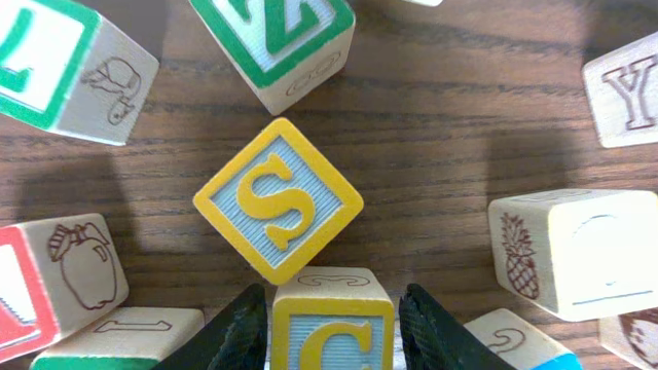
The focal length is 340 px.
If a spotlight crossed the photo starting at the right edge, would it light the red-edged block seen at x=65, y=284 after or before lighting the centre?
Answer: after
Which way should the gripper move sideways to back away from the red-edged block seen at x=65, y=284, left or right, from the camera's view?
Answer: right
